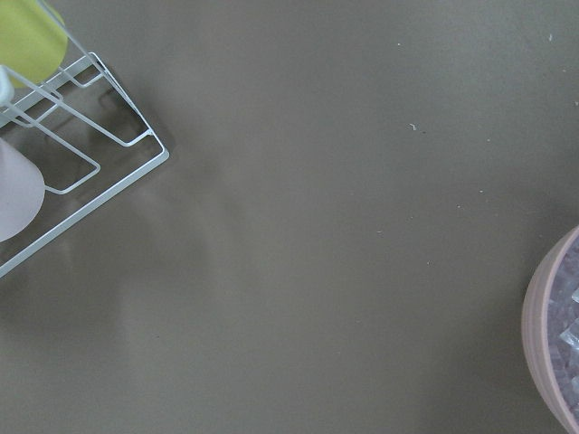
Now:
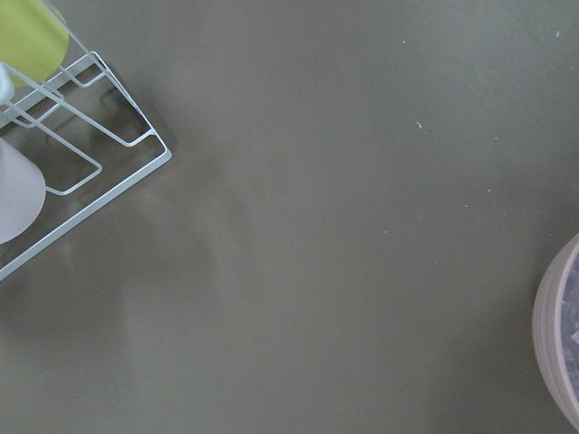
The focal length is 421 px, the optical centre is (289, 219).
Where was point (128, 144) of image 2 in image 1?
[126, 144]
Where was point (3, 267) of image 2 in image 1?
[2, 264]
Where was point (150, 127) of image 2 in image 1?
[148, 128]
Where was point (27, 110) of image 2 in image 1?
[26, 111]
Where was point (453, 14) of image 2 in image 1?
[448, 17]
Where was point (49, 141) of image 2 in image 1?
[48, 141]
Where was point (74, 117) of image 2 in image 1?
[73, 118]
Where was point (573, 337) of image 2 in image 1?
[561, 336]
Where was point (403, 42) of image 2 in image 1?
[398, 44]
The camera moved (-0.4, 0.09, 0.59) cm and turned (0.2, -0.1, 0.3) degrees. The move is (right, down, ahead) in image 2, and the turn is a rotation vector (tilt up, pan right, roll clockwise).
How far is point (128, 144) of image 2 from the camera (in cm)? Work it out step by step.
In image 1: (126, 144)
Lens distortion: small
Without the rotation = (126, 144) rotated by (-0.2, 0.1, -0.3) degrees = (127, 146)
Parallax in y = 146 − 144 = 2 px, too small to triangulate
Depth by eye ≈ 37.8 cm
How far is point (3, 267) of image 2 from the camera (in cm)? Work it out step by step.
In image 1: (2, 264)
Lens distortion: small
Without the rotation = (2, 264) rotated by (-0.2, 0.1, -0.3) degrees = (3, 267)
Parallax in x = 3 − 3 = 0 px, too small to triangulate
Depth by eye ≈ 37.4 cm
